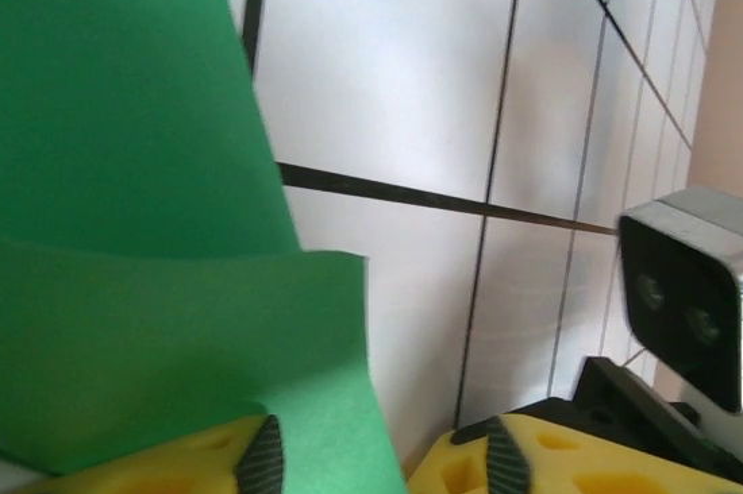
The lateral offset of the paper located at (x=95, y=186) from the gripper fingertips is 0.037 m to the left.
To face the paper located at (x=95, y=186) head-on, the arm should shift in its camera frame up.
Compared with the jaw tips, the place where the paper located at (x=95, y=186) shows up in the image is higher.
